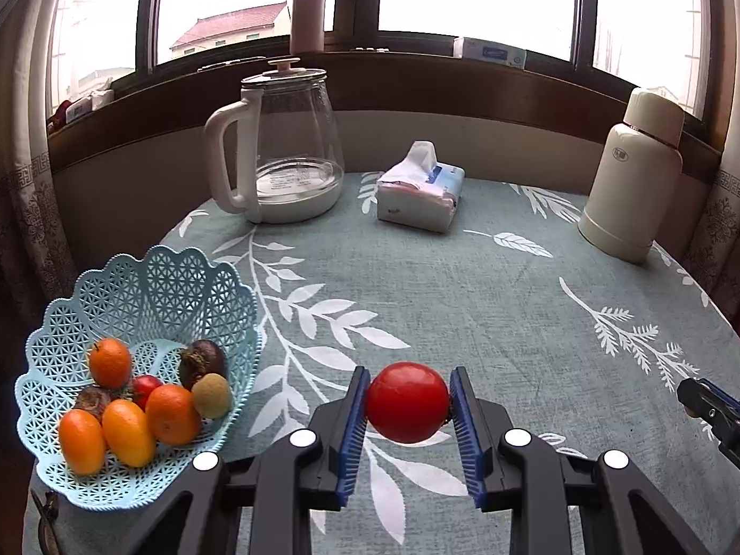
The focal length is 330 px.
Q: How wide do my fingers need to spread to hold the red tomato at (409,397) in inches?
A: 1.1 in
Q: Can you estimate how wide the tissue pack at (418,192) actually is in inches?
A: 4.0 in
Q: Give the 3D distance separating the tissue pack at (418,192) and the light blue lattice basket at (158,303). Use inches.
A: 11.9 in
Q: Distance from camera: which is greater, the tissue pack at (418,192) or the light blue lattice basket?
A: the tissue pack
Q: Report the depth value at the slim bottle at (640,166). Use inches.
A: 12.9 in
